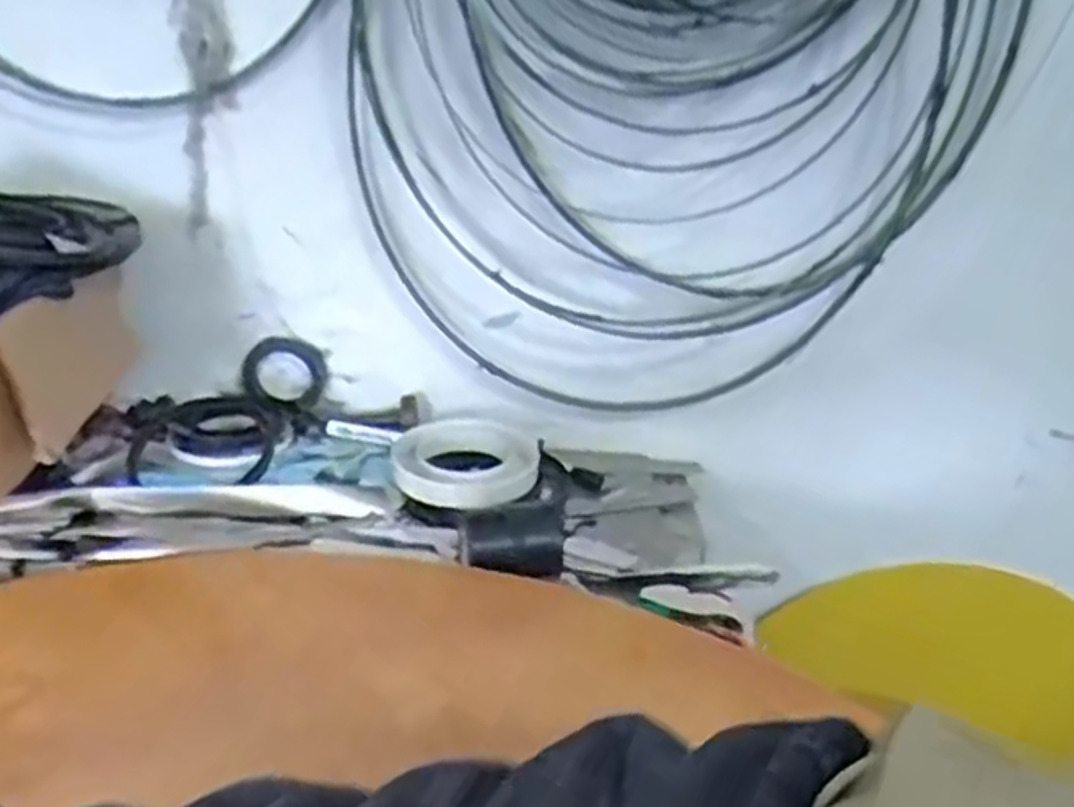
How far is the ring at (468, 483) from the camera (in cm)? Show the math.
Opposite edges: (390, 459), (540, 459)
Actual size ~ 14.9 cm
Size in the image = 540 - 390 = 150 px
Focal length ~ 1000 px
Depth = focal length * actual size / size in the image = 1000 * 14.9 / 150 = 99.3 cm
